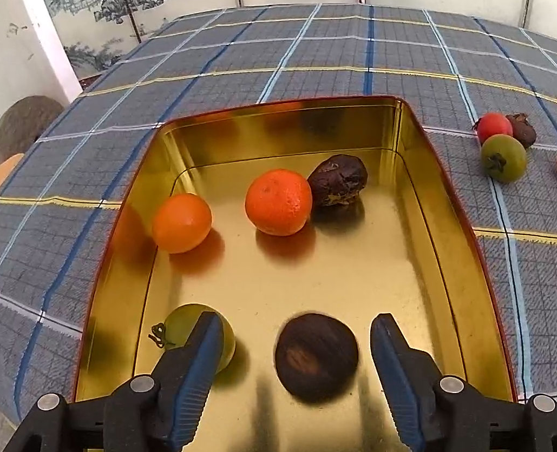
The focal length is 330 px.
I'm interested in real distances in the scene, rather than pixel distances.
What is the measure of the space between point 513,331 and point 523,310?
0.051 ft

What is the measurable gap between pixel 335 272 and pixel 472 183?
0.409 ft

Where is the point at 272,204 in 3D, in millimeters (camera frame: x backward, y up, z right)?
(-184, 12, -3)

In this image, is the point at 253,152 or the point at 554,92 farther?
the point at 554,92

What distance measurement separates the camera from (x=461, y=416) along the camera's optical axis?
0.196 feet

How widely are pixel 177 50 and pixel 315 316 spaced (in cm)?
49.5

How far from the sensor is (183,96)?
0.347 meters

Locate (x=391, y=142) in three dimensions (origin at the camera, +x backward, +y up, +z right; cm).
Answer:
(-22.8, 6.2, 8.2)

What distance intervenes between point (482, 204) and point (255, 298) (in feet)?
0.536

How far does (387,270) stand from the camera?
0.180 metres

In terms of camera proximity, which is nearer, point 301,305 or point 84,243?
point 301,305

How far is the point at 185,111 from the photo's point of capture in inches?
12.76

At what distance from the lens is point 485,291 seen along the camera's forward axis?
0.381ft

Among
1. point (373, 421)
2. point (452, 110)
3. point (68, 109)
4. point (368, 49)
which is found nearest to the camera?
point (373, 421)

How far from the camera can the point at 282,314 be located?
0.568 feet

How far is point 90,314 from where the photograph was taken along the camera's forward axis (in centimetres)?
13.2

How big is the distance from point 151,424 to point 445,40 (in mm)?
530

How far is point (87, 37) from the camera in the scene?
1191 millimetres

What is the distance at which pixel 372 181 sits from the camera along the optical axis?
0.730 ft

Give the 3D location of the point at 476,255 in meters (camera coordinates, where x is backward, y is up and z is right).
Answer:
(-0.126, -0.013, 0.086)

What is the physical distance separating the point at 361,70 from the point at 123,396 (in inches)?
14.29

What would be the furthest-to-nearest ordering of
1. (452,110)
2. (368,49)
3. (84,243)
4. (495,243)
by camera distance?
(368,49) → (452,110) → (84,243) → (495,243)

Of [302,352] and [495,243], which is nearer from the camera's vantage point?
[302,352]
